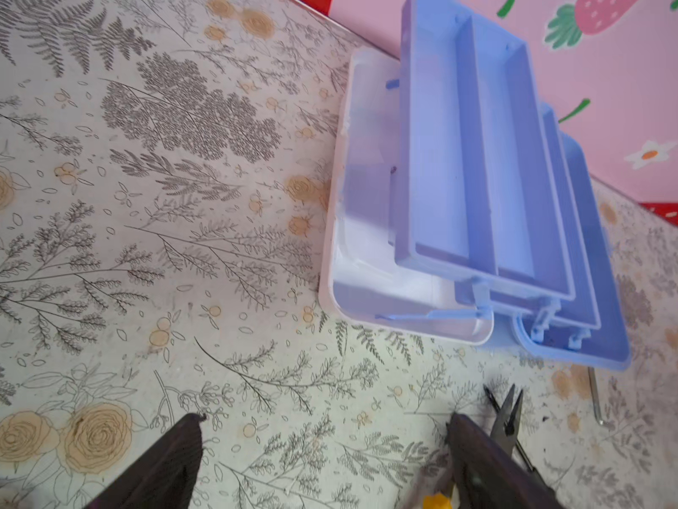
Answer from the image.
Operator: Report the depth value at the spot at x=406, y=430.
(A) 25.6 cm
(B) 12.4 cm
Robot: (A) 25.6 cm
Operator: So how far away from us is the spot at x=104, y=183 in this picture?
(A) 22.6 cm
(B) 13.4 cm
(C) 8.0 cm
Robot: (A) 22.6 cm
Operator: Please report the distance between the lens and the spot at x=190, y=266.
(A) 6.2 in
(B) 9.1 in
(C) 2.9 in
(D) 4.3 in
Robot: (B) 9.1 in
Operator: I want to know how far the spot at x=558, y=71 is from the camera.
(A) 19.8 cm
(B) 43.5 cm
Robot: (B) 43.5 cm
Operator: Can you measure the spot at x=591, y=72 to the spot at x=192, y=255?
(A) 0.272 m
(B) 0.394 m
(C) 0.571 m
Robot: (C) 0.571 m
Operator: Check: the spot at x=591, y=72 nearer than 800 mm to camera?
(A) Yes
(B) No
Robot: (A) Yes
